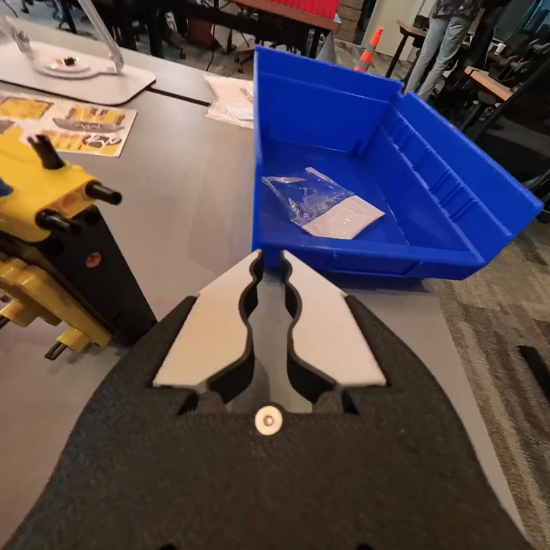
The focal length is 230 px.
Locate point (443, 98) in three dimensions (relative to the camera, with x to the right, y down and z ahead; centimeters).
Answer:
(221.6, -231.7, 303.3)

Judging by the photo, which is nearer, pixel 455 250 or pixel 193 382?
pixel 193 382

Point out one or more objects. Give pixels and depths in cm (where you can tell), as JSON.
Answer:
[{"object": "grey table", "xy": [184, 184], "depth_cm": 26.7}, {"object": "blue bin", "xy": [327, 113], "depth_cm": 34.9}, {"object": "clear plastic bag", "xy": [321, 208]}]

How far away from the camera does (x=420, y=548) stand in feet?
0.120

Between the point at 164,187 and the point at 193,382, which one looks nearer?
the point at 193,382

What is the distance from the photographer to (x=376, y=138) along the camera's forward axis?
14.24 inches

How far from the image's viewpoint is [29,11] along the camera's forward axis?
2479 mm

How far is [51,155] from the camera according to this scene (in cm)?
6.8

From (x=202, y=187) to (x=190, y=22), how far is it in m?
4.153

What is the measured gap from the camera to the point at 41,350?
146 millimetres

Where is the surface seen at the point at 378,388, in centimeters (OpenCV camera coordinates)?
(2.8, 3.1, 6.3)

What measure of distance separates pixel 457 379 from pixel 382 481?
0.198 m

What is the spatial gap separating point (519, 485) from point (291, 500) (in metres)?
1.304

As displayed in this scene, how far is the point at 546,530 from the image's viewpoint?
728 mm

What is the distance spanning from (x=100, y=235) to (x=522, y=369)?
1619 millimetres

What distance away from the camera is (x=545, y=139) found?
1.267 m

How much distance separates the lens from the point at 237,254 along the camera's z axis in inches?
8.74

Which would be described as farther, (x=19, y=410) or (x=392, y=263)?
(x=392, y=263)
